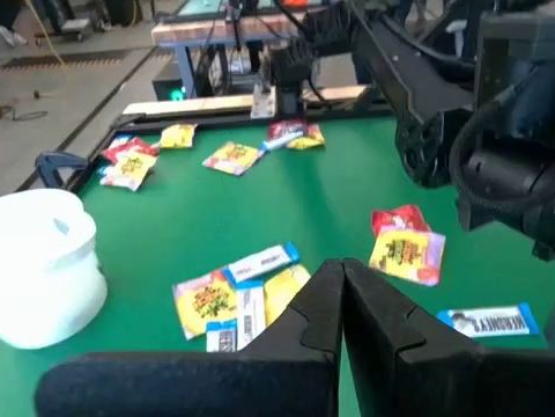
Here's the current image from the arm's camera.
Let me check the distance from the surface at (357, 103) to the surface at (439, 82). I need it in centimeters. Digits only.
45.1
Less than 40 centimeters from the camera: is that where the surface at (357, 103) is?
No
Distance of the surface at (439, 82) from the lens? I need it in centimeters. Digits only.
30.7
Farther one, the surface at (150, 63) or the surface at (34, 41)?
surface at (34, 41)
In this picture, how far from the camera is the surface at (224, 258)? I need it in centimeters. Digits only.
47.9
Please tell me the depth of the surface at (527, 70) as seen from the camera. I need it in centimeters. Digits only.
17.9
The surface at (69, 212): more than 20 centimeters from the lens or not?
Yes
